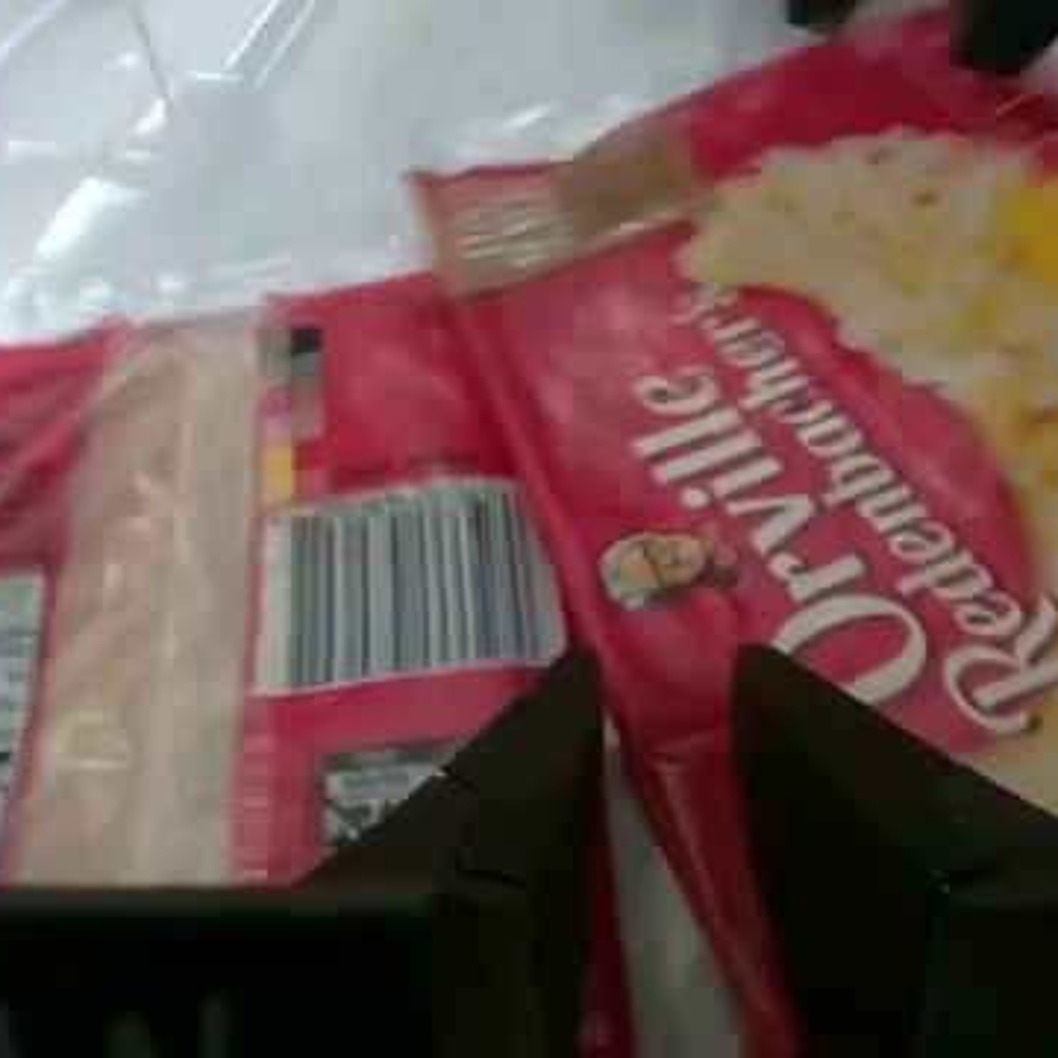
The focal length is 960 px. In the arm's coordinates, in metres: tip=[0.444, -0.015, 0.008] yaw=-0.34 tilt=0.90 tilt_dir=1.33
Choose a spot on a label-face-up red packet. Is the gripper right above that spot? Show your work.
Label-face-up red packet: at (839, 559)
Going straight down, the gripper lands at: (669, 704)
Gap right in the picture ≈ 0.020 m
Gap up in the picture ≈ 0.016 m
Picture right, in the arm's axes = (cos(yaw), sin(yaw)) = (cos(-0.34), sin(-0.34)) = (0.943, -0.333)
Picture up, in the arm's axes = (-sin(yaw), cos(yaw)) = (0.333, 0.943)
Move = gap right · picture right + gap up · picture up = 0.020 · (0.943, -0.333) + 0.016 · (0.333, 0.943) = (0.024, 0.008) m
Goal = tip + move = (0.444, -0.015) + (0.024, 0.008) = (0.468, -0.007) m
Length of the move = √(0.024² + 0.008²) = 0.025 m
Lined up (within 0.02 m)? 0.025 ≥ 0.02, so no
